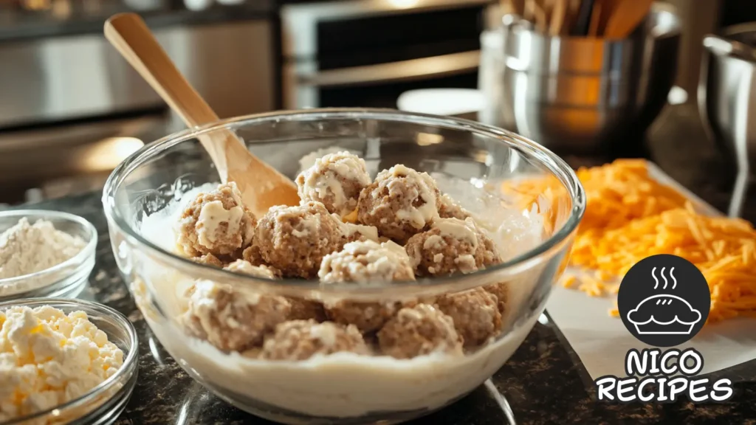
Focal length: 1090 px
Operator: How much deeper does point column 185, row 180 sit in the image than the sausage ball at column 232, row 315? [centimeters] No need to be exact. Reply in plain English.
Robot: Point column 185, row 180 sits 18 cm further back.
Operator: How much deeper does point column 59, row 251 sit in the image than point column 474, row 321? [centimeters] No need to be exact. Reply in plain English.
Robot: Point column 59, row 251 sits 15 cm further back.
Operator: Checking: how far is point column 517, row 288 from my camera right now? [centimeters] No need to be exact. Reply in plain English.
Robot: I'd say 57 cm.
